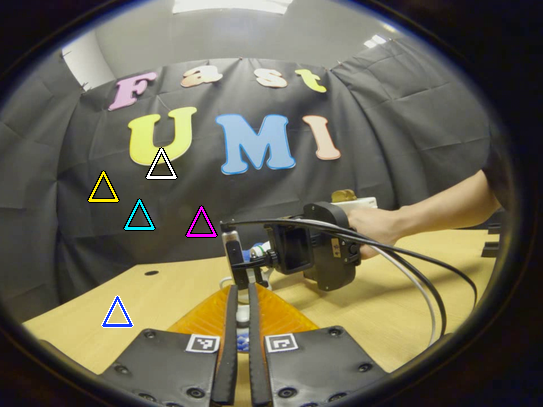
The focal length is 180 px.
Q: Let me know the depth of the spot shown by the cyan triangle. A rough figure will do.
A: Approximately 63 cm.
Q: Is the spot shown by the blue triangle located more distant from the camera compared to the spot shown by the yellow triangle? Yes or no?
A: no
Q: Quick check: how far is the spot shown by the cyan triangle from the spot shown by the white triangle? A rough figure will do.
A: Just about 27 cm.
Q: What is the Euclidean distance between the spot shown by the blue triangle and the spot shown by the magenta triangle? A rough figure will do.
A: 54 cm or so.
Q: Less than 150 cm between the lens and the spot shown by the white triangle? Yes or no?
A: yes
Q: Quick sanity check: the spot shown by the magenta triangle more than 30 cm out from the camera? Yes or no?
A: yes
